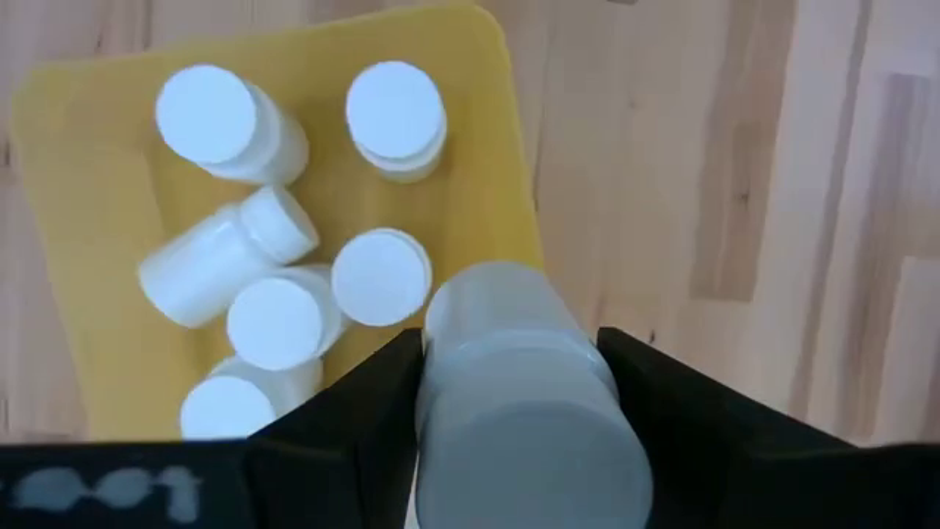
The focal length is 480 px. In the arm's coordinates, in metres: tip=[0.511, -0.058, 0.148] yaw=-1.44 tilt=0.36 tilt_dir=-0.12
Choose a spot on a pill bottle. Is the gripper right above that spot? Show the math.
Pill bottle: at (397, 116)
Where the gripper would land: (517, 352)
Error right in the image ≈ -0.031 m
Error up in the image ≈ 0.077 m
Image right, in the arm's axes = (cos(yaw), sin(yaw)) = (cos(-1.44), sin(-1.44)) = (0.130, -0.991)
Image up, in the arm's axes = (-sin(yaw), cos(yaw)) = (0.991, 0.130)
Move = error right * image right + error up * image up = -0.031 * (0.130, -0.991) + 0.077 * (0.991, 0.130) = (0.072, 0.041) m
Target = tip + move = (0.511, -0.058) + (0.072, 0.041) = (0.583, -0.017) m
Distance to move = sqrt(0.072^2 + 0.041^2) = 0.083 m
Lined up (within 0.02 m)? 0.083 >= 0.02, so no
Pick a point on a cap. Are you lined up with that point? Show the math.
Cap: at (384, 263)
Where the gripper would land: (517, 352)
Error right in the image ≈ -0.037 m
Error up in the image ≈ 0.022 m
Image right, in the arm's axes = (cos(yaw), sin(yaw)) = (cos(-1.44), sin(-1.44)) = (0.130, -0.991)
Image up, in the arm's axes = (-sin(yaw), cos(yaw)) = (0.991, 0.130)
Move = error right * image right + error up * image up = -0.037 * (0.130, -0.991) + 0.022 * (0.991, 0.130) = (0.017, 0.040) m
Target = tip + move = (0.511, -0.058) + (0.017, 0.040) = (0.528, -0.018) m
Distance to move = sqrt(0.017^2 + 0.040^2) = 0.043 m
Lined up (within 0.02 m)? 0.043 >= 0.02, so no
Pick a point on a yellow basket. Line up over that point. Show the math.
Yellow basket: at (119, 193)
Where the gripper would land: (517, 352)
Error right in the image ≈ -0.178 m
Error up in the image ≈ 0.060 m
Image right, in the arm's axes = (cos(yaw), sin(yaw)) = (cos(-1.44), sin(-1.44)) = (0.130, -0.991)
Image up, in the arm's axes = (-sin(yaw), cos(yaw)) = (0.991, 0.130)
Move = error right * image right + error up * image up = -0.178 * (0.130, -0.991) + 0.060 * (0.991, 0.130) = (0.036, 0.184) m
Target = tip + move = (0.511, -0.058) + (0.036, 0.184) = (0.547, 0.126) m
Distance to move = sqrt(0.036^2 + 0.184^2) = 0.187 m
Lined up to begin with (within 0.02 m)? 0.187 >= 0.02, so no
